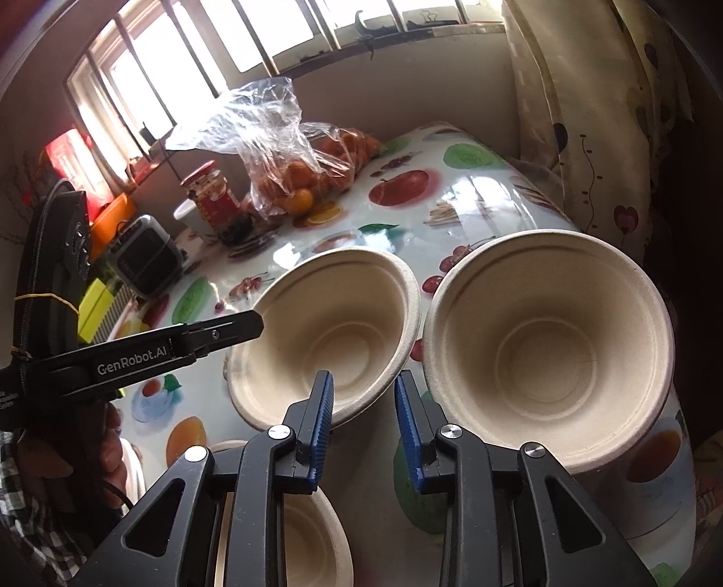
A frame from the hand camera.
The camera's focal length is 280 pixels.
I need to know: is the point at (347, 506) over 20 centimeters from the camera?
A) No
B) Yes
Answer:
A
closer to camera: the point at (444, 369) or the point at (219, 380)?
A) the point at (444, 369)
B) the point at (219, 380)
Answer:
A
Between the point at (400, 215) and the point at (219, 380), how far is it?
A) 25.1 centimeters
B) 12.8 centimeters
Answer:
A
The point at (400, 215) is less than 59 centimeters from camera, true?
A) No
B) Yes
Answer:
B
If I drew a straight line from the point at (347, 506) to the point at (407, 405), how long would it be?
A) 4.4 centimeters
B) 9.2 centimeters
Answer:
B
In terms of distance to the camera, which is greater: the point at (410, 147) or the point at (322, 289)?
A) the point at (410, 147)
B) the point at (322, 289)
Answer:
A
